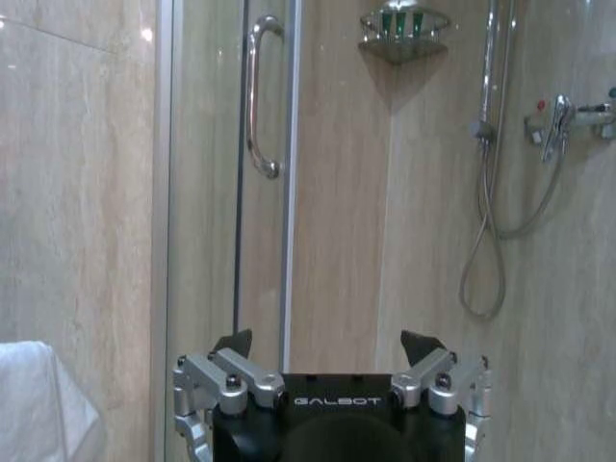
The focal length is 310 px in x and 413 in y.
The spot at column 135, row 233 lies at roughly 0.710 m from the camera.
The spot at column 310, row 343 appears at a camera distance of 1.082 m.
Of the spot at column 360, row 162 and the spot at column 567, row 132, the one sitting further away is the spot at column 360, row 162.
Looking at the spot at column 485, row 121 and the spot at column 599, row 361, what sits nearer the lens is the spot at column 599, row 361.
